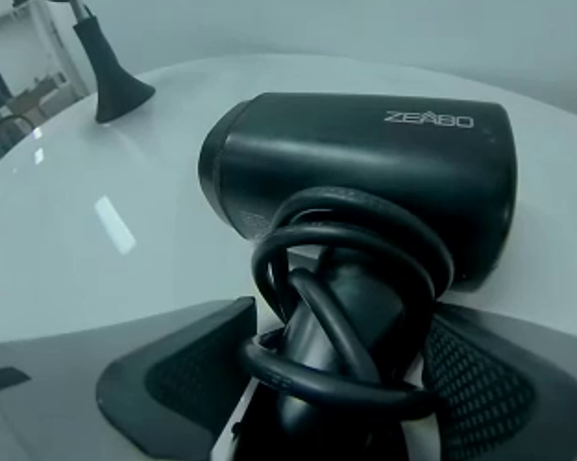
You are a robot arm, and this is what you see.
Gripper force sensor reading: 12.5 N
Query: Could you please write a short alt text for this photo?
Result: A black hair dryer with its cord wrapped around the handle, seen between gripper fingers above a glossy white surface.
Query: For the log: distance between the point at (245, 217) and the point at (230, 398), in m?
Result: 0.067 meters
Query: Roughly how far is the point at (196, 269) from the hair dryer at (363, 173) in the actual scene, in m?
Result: 0.125 meters
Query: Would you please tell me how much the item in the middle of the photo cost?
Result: Sorry, the photo can't show its price.
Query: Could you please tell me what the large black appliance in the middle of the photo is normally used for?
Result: It is normally used to dry and style hair by blowing warm air.
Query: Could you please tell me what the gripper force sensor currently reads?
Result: It reads 12.5 N.
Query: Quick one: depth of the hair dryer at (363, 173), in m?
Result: 0.088 meters
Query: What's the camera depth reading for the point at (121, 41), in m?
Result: 0.838 meters
